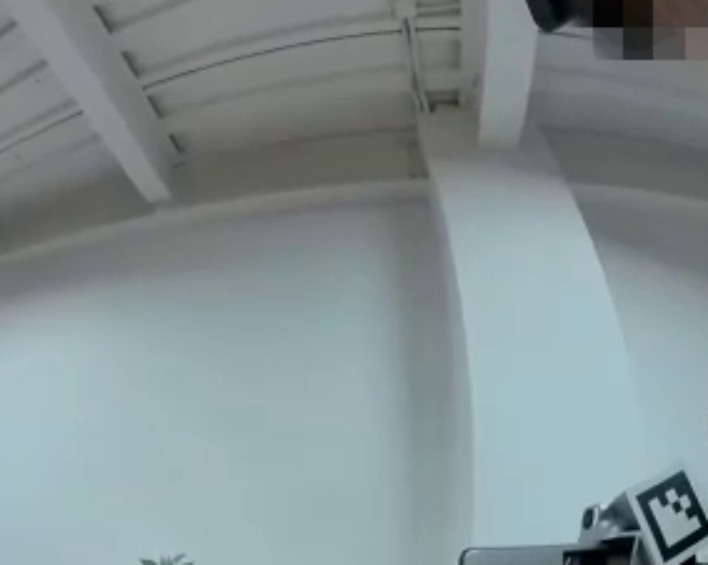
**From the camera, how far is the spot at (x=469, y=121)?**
The camera is 2.25 m from the spot at (x=469, y=121).

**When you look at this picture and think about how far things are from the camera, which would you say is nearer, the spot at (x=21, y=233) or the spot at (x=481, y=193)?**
The spot at (x=481, y=193) is in front.

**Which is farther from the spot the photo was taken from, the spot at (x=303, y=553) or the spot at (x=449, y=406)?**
The spot at (x=449, y=406), it's more distant.

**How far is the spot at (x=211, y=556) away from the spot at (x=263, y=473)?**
~0.42 m

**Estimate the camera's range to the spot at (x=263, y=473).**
Estimated at 1.38 m.

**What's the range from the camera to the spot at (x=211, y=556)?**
The depth is 1.16 m.

